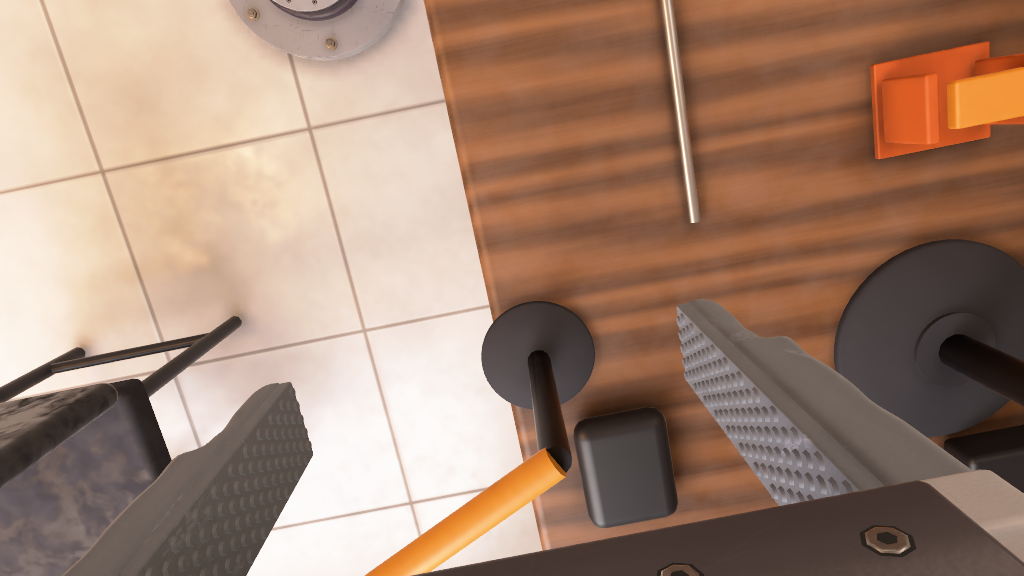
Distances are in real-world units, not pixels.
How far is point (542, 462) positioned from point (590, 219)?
0.28 m

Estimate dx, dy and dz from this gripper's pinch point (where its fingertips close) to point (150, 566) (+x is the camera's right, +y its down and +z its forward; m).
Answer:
(-0.055, 0.020, -0.076)

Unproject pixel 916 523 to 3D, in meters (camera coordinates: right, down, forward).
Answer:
(0.041, 0.024, 0.064)

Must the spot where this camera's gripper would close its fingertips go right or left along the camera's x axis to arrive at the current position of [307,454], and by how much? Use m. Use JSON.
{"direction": "left", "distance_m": 0.052}

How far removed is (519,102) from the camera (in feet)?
2.01

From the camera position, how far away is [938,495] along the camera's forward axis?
0.222 feet

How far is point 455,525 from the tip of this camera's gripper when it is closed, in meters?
0.32

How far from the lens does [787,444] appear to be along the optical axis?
11.3 cm

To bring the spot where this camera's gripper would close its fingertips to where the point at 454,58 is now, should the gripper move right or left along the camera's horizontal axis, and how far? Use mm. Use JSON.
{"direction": "left", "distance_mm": 48}

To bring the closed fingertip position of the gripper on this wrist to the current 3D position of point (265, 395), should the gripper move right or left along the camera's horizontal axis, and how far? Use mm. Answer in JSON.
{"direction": "left", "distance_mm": 60}

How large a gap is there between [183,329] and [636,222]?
1.18 metres

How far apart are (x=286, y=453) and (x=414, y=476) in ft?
4.70

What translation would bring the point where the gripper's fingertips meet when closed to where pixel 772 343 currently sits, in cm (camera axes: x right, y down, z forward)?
(6.3, -1.5, -4.5)

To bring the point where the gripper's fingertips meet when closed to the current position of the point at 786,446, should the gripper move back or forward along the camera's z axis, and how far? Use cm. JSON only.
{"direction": "back", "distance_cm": 7.0}

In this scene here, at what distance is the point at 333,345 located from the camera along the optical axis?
4.745ft

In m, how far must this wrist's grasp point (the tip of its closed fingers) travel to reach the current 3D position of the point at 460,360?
1.29

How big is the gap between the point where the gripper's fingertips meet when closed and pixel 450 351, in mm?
1284

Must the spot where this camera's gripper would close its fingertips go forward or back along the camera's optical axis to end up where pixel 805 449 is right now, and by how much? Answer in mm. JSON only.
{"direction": "back", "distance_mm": 79}

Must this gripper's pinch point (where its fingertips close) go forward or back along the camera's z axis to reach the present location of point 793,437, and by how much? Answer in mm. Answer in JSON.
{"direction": "back", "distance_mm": 76}

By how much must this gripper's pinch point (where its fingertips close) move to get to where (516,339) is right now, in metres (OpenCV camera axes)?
(0.011, 0.026, 0.472)
